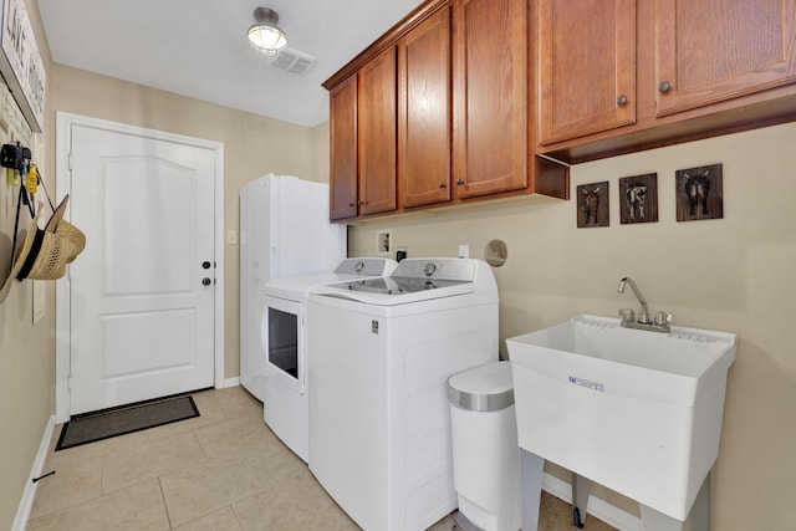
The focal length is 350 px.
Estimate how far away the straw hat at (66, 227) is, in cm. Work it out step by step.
Edges: (66, 194), (68, 264)
Actual size ~ 33.0 cm
Size in the image = sqrt((68 - 66)**2 + (264 - 194)**2) = 70 px
Distance from the camera = focal length * actual size / size in the image = 350 * 33.0 / 70 = 165.0 cm
